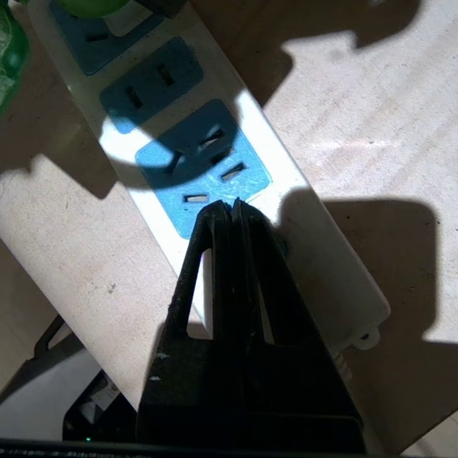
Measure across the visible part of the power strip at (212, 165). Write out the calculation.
Physical size ≈ 5.4 cm
Edge pixels: (141, 213), (271, 127)
Size in pixels = √((271 − 141)² + (213 − 127)²) = 156 px
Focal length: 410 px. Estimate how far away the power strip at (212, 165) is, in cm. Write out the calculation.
Distance = focal length × physical size / size in pixels = 410 × 5.4 / 156 = 14.2 cm
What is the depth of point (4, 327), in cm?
104.2
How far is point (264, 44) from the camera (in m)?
0.14
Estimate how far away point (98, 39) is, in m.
0.15
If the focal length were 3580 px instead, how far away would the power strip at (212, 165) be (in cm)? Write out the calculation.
Distance = focal length × physical size / size in pixels = 3580 × 5.4 / 156 = 123.9 cm
